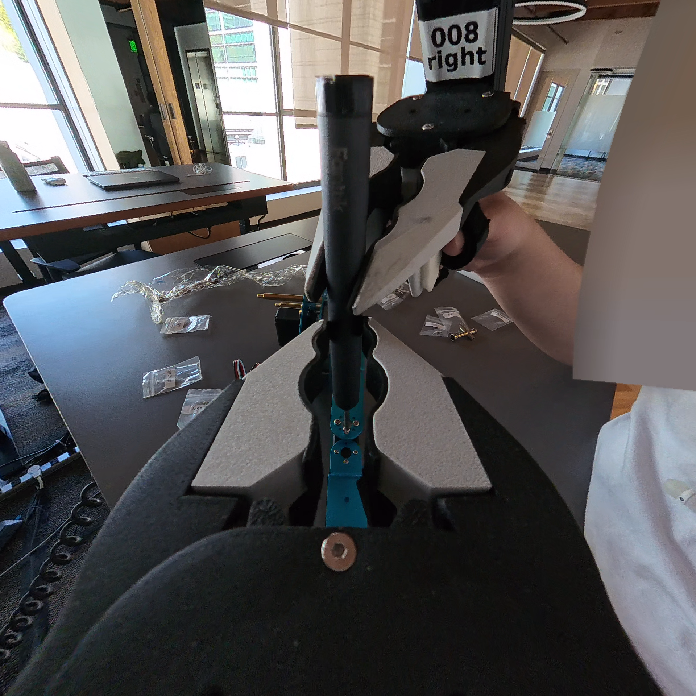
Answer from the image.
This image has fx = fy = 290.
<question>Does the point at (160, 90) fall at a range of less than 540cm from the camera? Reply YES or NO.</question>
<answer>YES</answer>
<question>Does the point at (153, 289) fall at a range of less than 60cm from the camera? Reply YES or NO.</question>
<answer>YES</answer>
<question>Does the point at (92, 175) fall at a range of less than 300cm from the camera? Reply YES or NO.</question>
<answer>YES</answer>
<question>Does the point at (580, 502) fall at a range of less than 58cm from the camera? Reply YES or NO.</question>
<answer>YES</answer>
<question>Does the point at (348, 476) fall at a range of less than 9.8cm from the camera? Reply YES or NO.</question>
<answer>NO</answer>
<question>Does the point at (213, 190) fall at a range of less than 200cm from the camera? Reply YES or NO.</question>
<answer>YES</answer>
